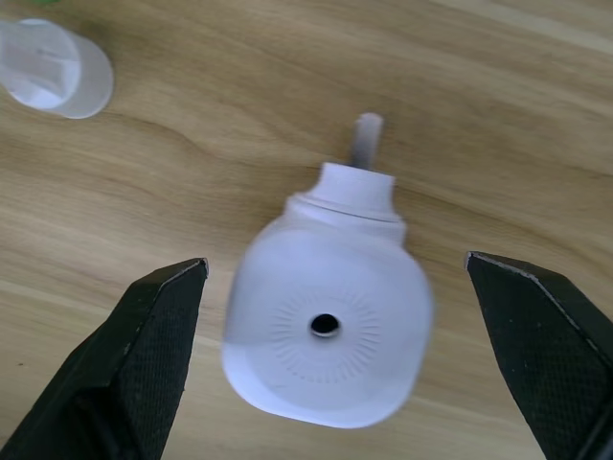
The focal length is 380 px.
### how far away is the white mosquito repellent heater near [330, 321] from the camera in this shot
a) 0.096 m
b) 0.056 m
a

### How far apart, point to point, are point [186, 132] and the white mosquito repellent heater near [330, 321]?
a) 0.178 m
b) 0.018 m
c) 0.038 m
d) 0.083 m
d

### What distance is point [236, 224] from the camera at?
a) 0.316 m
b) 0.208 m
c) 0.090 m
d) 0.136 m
d

